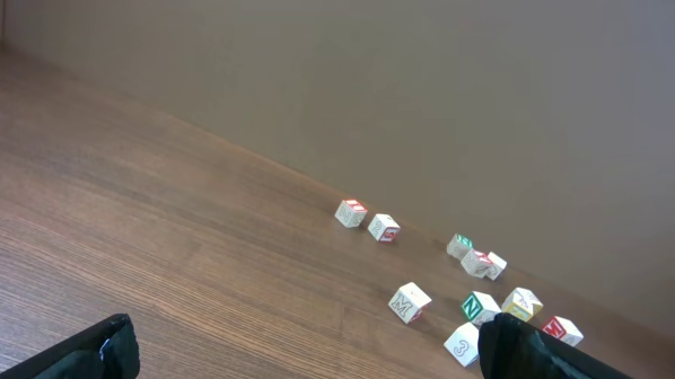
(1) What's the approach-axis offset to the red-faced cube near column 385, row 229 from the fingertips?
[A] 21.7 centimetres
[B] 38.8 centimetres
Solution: [B]
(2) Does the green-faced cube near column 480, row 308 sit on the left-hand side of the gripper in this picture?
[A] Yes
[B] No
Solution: [B]
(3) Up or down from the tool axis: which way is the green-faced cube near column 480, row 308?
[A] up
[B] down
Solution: [B]
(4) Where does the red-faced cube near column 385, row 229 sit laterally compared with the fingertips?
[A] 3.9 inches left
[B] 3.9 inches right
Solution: [B]
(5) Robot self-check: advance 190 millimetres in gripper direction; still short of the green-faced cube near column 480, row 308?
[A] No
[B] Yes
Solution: [B]
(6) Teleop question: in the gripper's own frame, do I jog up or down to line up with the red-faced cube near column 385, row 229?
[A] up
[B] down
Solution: [B]
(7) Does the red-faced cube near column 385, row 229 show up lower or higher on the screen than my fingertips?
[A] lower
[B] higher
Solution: [B]
